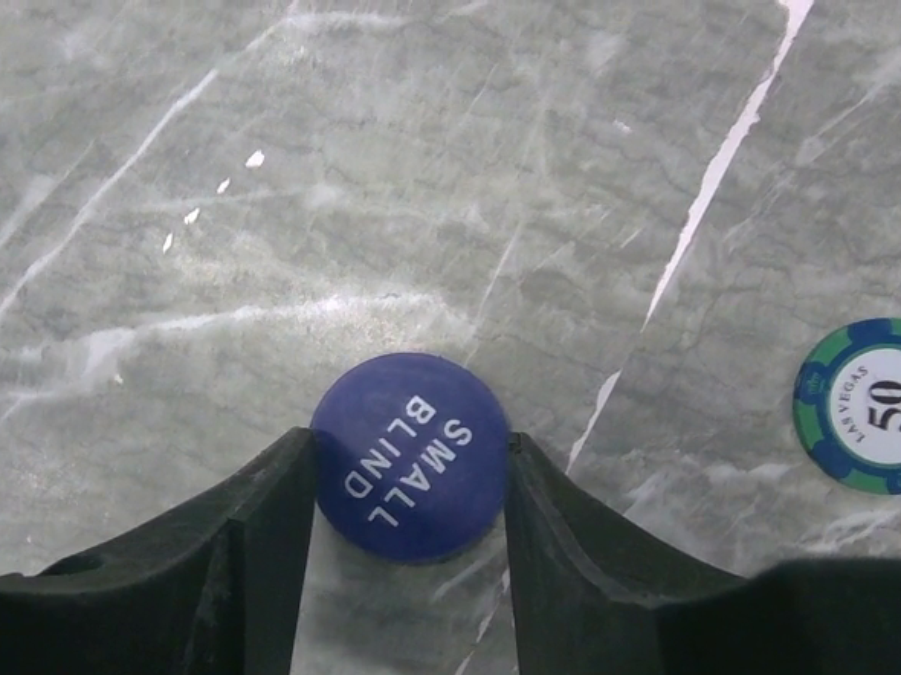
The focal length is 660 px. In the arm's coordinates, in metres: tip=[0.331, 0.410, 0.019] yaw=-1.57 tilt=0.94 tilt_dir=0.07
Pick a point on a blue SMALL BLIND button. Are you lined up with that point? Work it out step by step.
Blue SMALL BLIND button: at (413, 481)
Going straight down, the gripper lands at: (409, 446)
Gap right in the picture ≈ 0.000 m
Gap up in the picture ≈ -0.008 m
Picture right, in the arm's axes = (cos(yaw), sin(yaw)) = (cos(-1.57), sin(-1.57)) = (0.001, -1.000)
Picture up, in the arm's axes = (-sin(yaw), cos(yaw)) = (1.000, 0.001)
Move = gap right × picture right + gap up × picture up = 0.000 × (0.001, -1.000) + (-0.008) × (1.000, 0.001) = (-0.008, 0.000) m
New position = tip + move = (0.331, 0.410) + (-0.008, 0.000) = (0.323, 0.410) m
Distance to move = √((-0.008)² + 0.000²) = 0.008 m
Lined up (within 0.02 m)? 0.008 < 0.02, so yes
